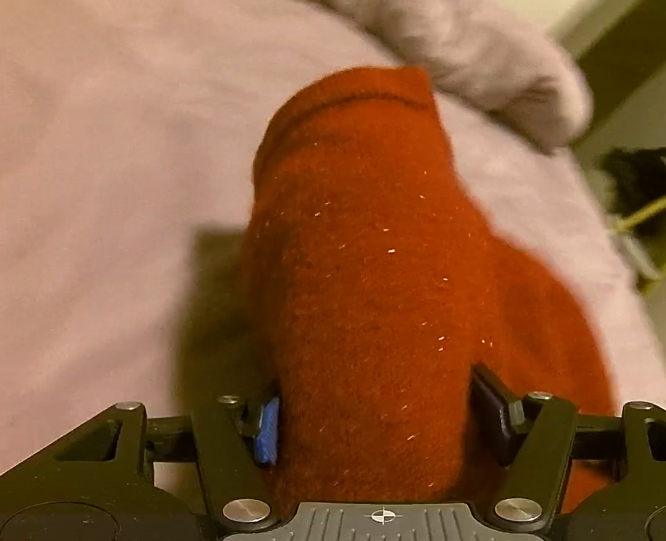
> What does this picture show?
A black and grey gripper is around a piece of red-orange knitted fabric, which looks like a sock, above a bed with pale pink bedding.
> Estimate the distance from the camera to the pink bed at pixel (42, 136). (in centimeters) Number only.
24.0
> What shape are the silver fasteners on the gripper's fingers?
Round, like discs
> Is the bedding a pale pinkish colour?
Yes, the bedding is a pale pinkish colour.
